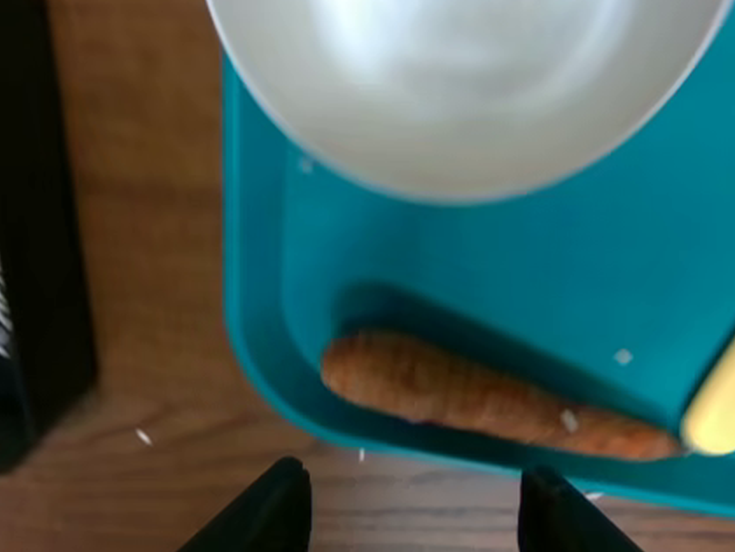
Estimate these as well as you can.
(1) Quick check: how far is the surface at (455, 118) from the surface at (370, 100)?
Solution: Approx. 2.9 centimetres
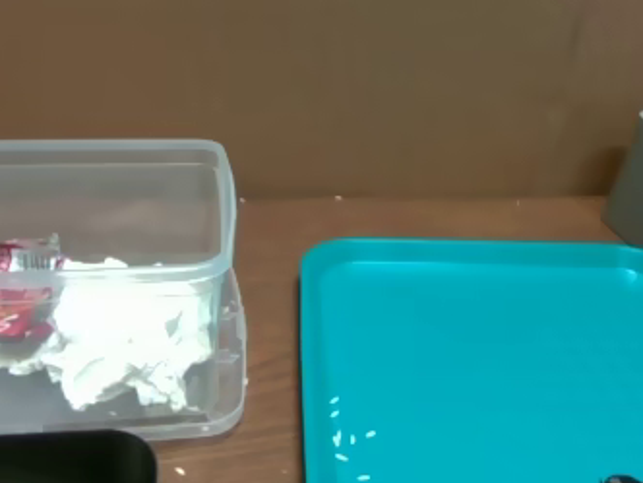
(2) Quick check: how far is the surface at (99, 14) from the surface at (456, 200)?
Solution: Approx. 37.4 centimetres
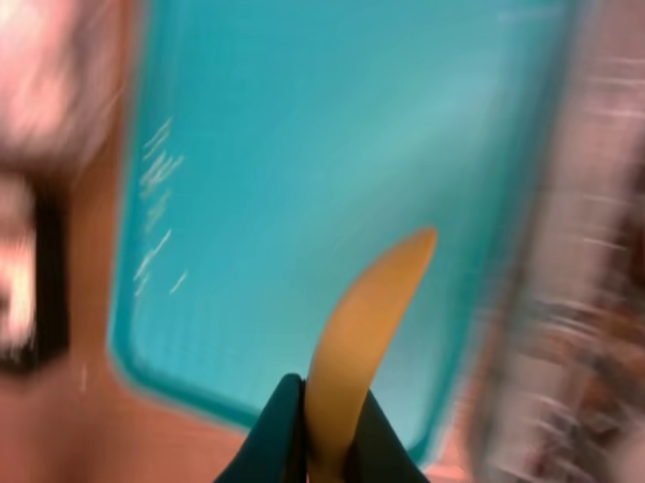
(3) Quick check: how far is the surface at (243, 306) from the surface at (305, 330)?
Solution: Approx. 5.7 centimetres
